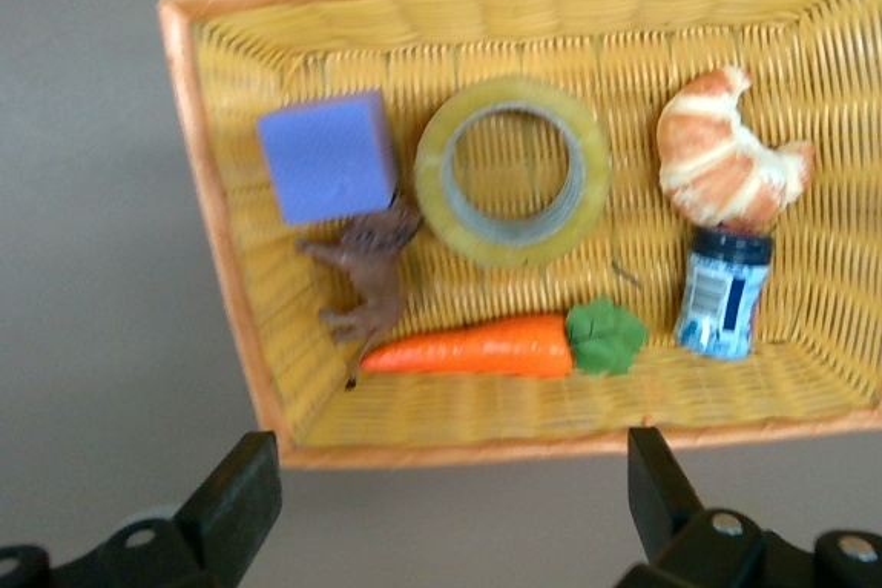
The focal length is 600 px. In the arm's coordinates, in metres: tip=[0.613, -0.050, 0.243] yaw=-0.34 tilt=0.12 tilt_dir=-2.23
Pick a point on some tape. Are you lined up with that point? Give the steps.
Tape: pixel (493, 241)
Where the gripper would land: (484, 249)
Error right in the picture ≈ 0.005 m
Error up in the picture ≈ 0.004 m
Picture right, in the arm's axes = (cos(yaw), sin(yaw)) = (cos(-0.34), sin(-0.34)) = (0.943, -0.333)
Picture up, in the arm's axes = (-sin(yaw), cos(yaw)) = (0.333, 0.943)
Move = error right × picture right + error up × picture up = 0.005 × (0.943, -0.333) + 0.004 × (0.333, 0.943) = (0.006, 0.002) m
Goal = tip + move = (0.613, -0.050) + (0.006, 0.002) = (0.619, -0.048) m
Distance to move = √(0.006² + 0.002²) = 0.006 m
Lined up (within 0.02 m)? 0.006 < 0.02, so yes
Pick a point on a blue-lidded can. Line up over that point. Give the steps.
Blue-lidded can: pixel (727, 261)
Where the gripper would land: (484, 249)
Error right in the picture ≈ 0.145 m
Error up in the picture ≈ -0.009 m
Picture right, in the arm's axes = (cos(yaw), sin(yaw)) = (cos(-0.34), sin(-0.34)) = (0.943, -0.333)
Picture up, in the arm's axes = (-sin(yaw), cos(yaw)) = (0.333, 0.943)
Move = error right × picture right + error up × picture up = 0.145 × (0.943, -0.333) + (-0.009) × (0.333, 0.943) = (0.134, -0.057) m
Goal = tip + move = (0.613, -0.050) + (0.134, -0.057) = (0.747, -0.107) m
Distance to move = √(0.134² + (-0.057)²) = 0.146 m
Already lined up (within 0.02 m)? 0.146 ≥ 0.02, so no
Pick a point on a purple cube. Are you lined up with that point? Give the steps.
Purple cube: pixel (329, 146)
Where the gripper would land: (484, 249)
Error right in the picture ≈ -0.082 m
Error up in the picture ≈ 0.063 m
Picture right, in the arm's axes = (cos(yaw), sin(yaw)) = (cos(-0.34), sin(-0.34)) = (0.943, -0.333)
Picture up, in the arm's axes = (-sin(yaw), cos(yaw)) = (0.333, 0.943)
Move = error right × picture right + error up × picture up = -0.082 × (0.943, -0.333) + 0.063 × (0.333, 0.943) = (-0.056, 0.087) m
Goal = tip + move = (0.613, -0.050) + (-0.056, 0.087) = (0.557, 0.037) m
Distance to move = √((-0.056)² + 0.087²) = 0.103 m
Lined up (within 0.02 m)? 0.103 ≥ 0.02, so no
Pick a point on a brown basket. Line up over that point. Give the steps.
Brown basket: pixel (816, 11)
Where the gripper would land: (484, 249)
Error right in the picture ≈ 0.191 m
Error up in the picture ≈ 0.134 m
Picture right, in the arm's axes = (cos(yaw), sin(yaw)) = (cos(-0.34), sin(-0.34)) = (0.943, -0.333)
Picture up, in the arm's axes = (-sin(yaw), cos(yaw)) = (0.333, 0.943)
Move = error right × picture right + error up × picture up = 0.191 × (0.943, -0.333) + 0.134 × (0.333, 0.943) = (0.225, 0.063) m
Goal = tip + move = (0.613, -0.050) + (0.225, 0.063) = (0.838, 0.013) m
Distance to move = √(0.225² + 0.063²) = 0.234 m
Already lined up (within 0.02 m)? 0.234 ≥ 0.02, so no
